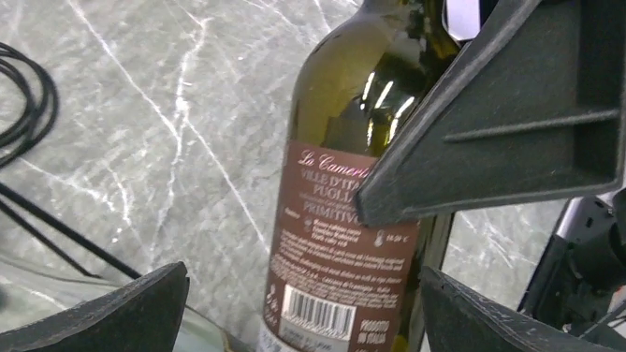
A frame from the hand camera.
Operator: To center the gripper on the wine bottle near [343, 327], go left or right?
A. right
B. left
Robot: A
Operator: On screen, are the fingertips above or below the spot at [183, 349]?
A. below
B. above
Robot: B
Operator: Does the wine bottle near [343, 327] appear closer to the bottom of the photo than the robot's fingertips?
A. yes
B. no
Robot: A
